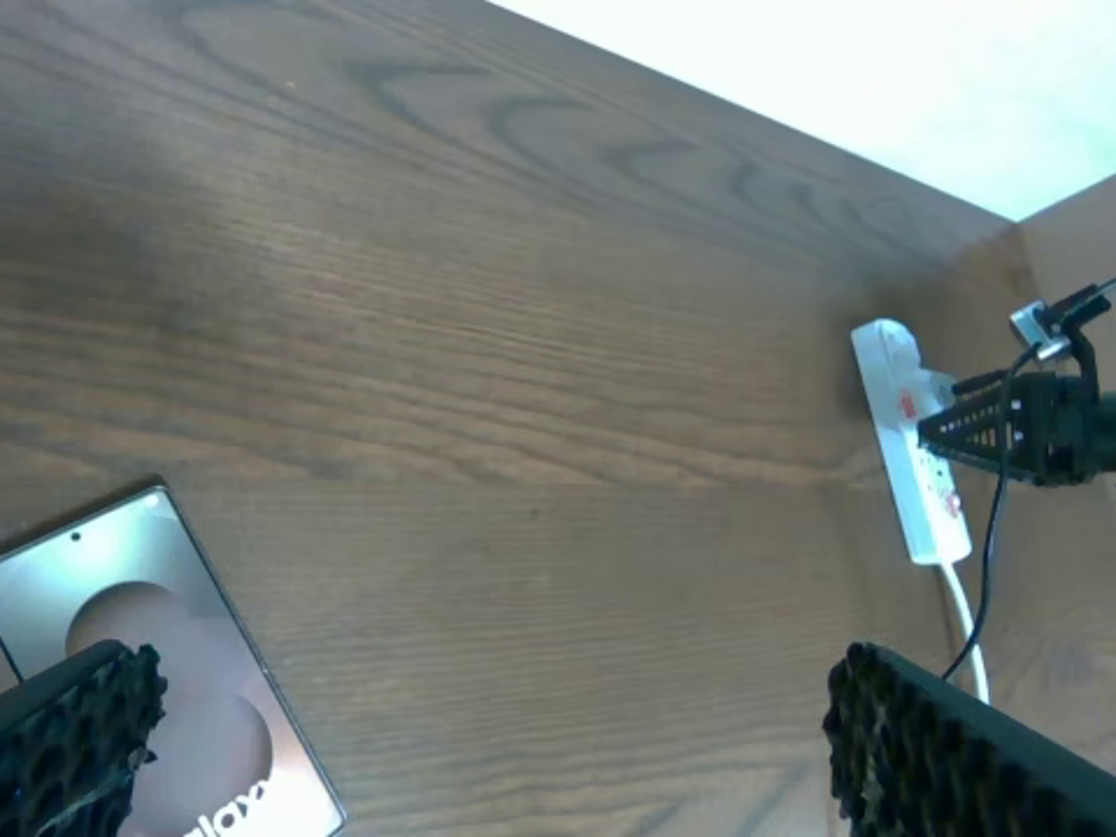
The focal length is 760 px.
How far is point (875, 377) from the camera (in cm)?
63.7
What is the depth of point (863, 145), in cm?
76.4
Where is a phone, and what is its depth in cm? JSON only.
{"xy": [105, 580], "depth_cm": 29.3}
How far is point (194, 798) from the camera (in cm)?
28.8
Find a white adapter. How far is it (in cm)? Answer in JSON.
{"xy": [905, 387], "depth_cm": 60.4}
